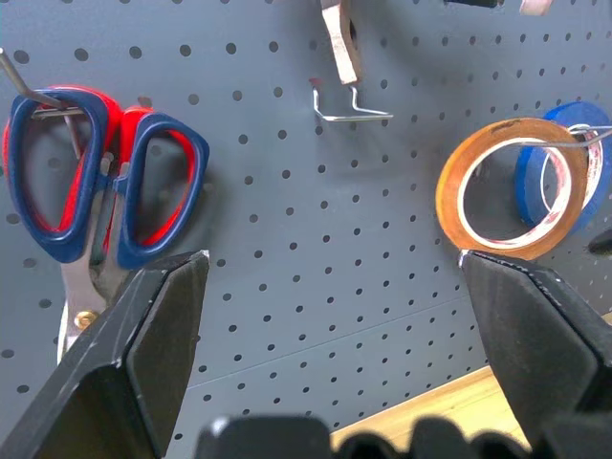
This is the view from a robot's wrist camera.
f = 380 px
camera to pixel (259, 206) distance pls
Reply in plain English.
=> The distance from the camera to pixel (259, 206) is 24.1cm.
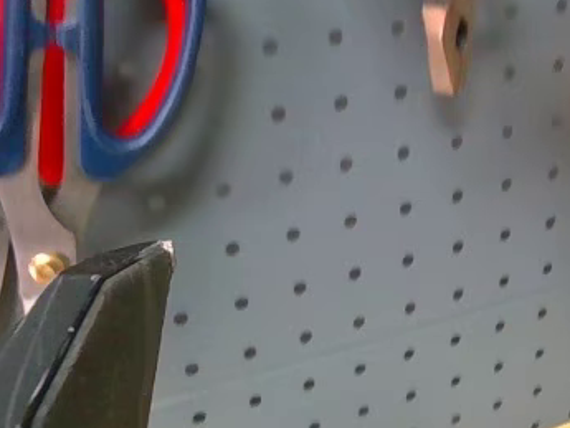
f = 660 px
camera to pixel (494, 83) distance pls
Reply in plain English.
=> The distance from the camera to pixel (494, 83) is 26.3cm.
